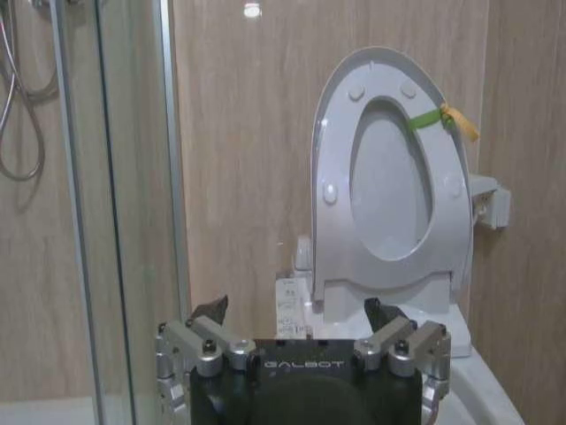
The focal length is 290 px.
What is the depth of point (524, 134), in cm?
88.7
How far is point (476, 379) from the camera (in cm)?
62.8
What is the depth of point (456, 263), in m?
0.704
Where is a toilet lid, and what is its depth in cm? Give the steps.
Pixel: (392, 205)
Edge pixels: (312, 174), (466, 171)
Size in pixels = √((466 - 312)² + (174 - 171)²) = 154 px
Actual size ≈ 37.9 cm
Distance = focal length · actual size / size in pixels = 290 · 37.9 / 154 = 71.4 cm
